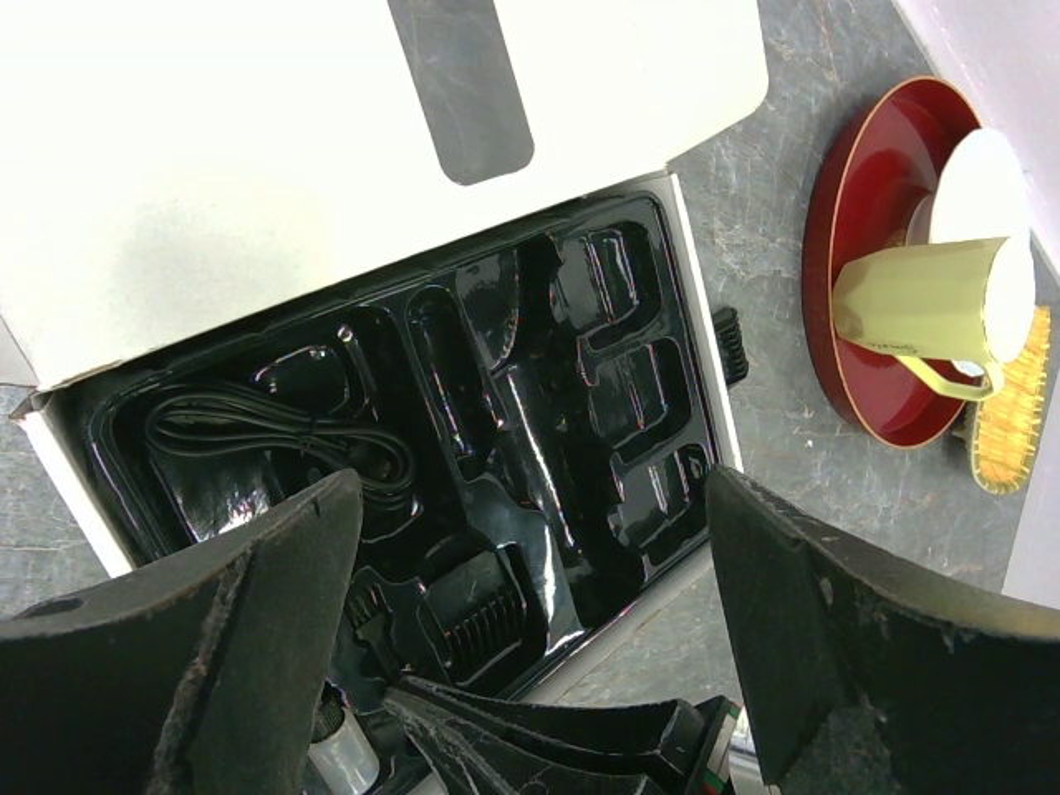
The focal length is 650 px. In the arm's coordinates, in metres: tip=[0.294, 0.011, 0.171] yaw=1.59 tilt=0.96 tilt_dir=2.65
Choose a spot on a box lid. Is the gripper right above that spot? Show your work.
Box lid: pixel (216, 161)
Where the gripper would land: (342, 424)
Offset right in the image: about -0.048 m
Offset up in the image: about 0.087 m
Image right, in the arm's axes = (cos(yaw), sin(yaw)) = (cos(1.59), sin(1.59)) = (-0.019, 1.000)
Image up, in the arm's axes = (-sin(yaw), cos(yaw)) = (-1.000, -0.019)
Move = offset right * image right + offset up * image up = -0.048 * (-0.019, 1.000) + 0.087 * (-1.000, -0.019) = (-0.086, -0.050) m
Goal = tip + move = (0.294, 0.011) + (-0.086, -0.050) = (0.208, -0.039) m
Distance to move = sqrt((-0.086)^2 + (-0.050)^2) = 0.099 m
Lined up (within 0.02 m)? 0.099 >= 0.02, so no
